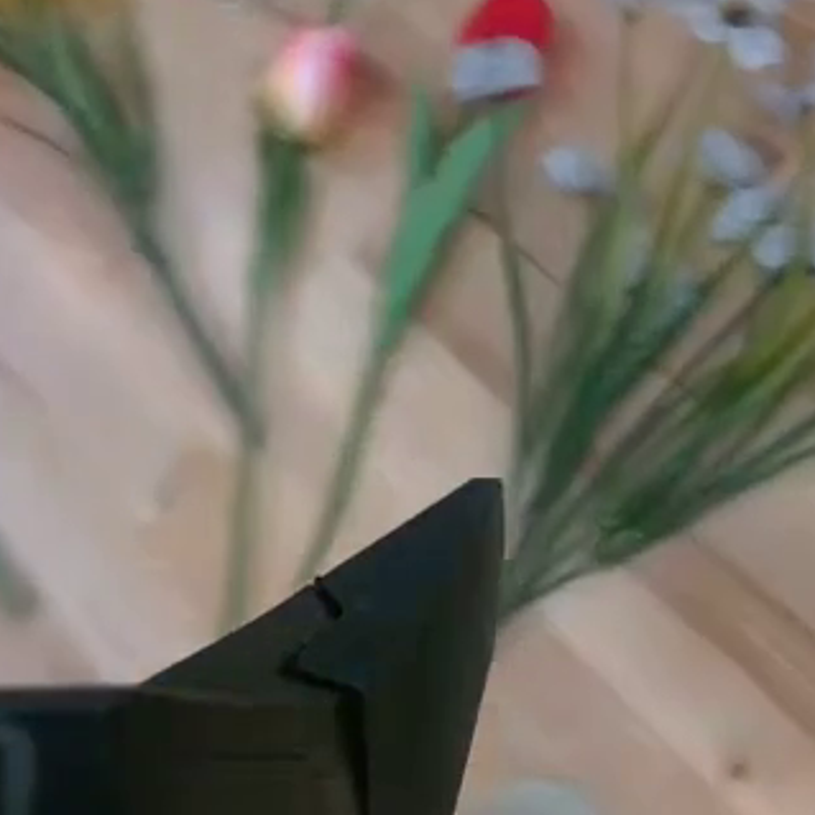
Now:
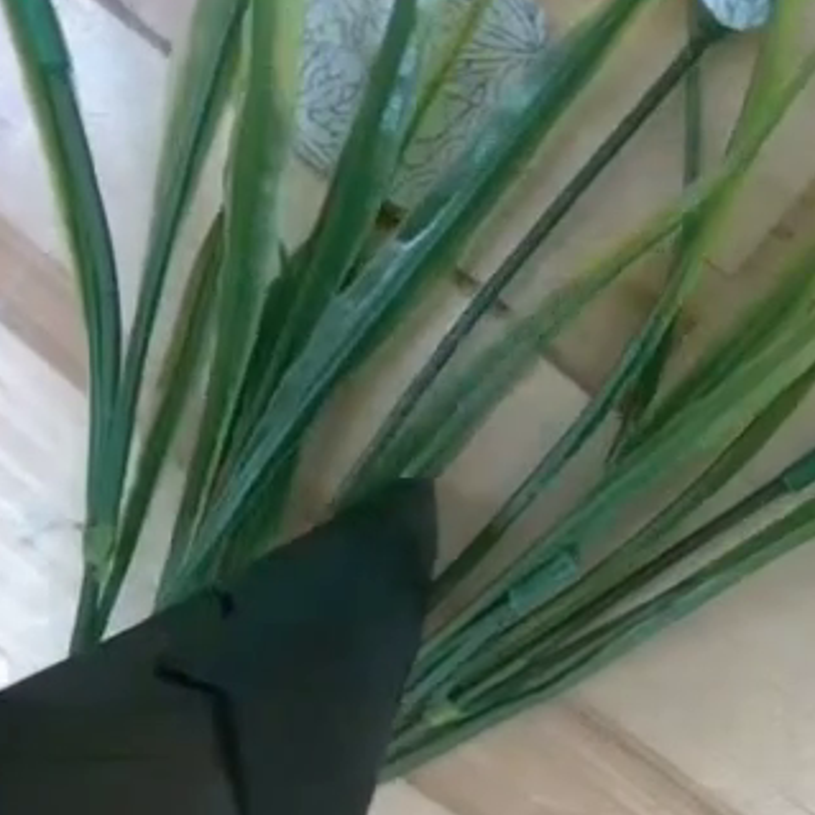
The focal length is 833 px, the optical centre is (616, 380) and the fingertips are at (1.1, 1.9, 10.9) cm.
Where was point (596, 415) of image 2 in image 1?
[699, 409]
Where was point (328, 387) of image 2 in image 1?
[612, 403]
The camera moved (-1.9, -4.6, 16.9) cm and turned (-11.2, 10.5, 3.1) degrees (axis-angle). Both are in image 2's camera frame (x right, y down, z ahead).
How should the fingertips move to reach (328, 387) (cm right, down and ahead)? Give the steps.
In image 1: (612, 403)
Lens distortion: small
Corrected for the turn = (612, 403) rotated by (11.2, -10.5, -3.1) degrees = (453, 242)
Parallax in y = 242 − 387 = -145 px
Pixels from centre = 242 − 380 = -138 px
Depth = (focal length × move down − pixels from centre × move ahead) ÷ parallax = (833 × (-4.6) − (-138) × 16.9) ÷ (-145) = (-3831.8 − (-2332.2)) ÷ (-145) = -1499.6 ÷ (-145) = 10.3 cm
Right of the camera = (x − centre x) × depth ÷ focal length = (328 − 616) × 10.3 ÷ 833 = -3.6 cm
Down from the camera = (y − centre y) × depth ÷ focal length = (387 − 380) × 10.3 ÷ 833 = 0.1 cm
Offset = (right, down, depth) − fingertips = (-3.6, 0.1, 10.3) − (1.1, 1.9, 10.9) = (-4.7, -1.8, -0.6) cm
If I closed now, would that point be between the fingertips? no
